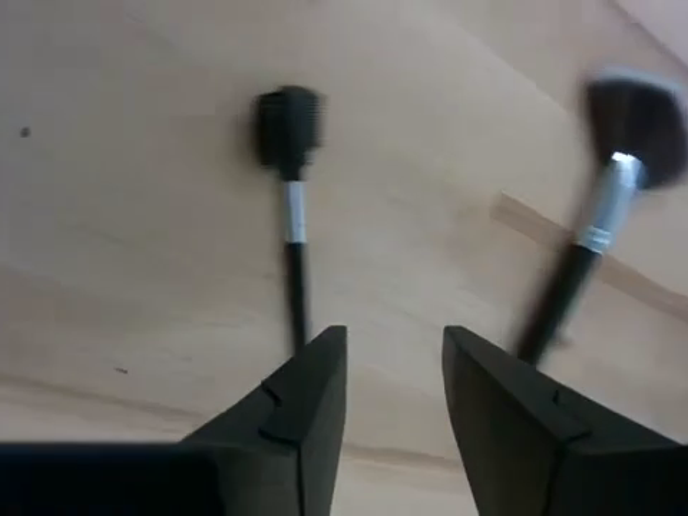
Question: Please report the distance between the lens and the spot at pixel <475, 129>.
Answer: Around 7.0 inches

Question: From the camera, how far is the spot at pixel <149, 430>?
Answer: Around 6.1 inches

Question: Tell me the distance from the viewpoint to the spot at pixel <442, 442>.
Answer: Around 8.0 inches

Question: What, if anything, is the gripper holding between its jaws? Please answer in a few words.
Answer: Nothing; the jaws are empty.

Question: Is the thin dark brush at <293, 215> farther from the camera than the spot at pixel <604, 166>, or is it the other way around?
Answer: The spot at pixel <604, 166>

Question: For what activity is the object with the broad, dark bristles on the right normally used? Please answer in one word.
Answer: Makeup

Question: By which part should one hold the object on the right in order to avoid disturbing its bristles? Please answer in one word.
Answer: Handle

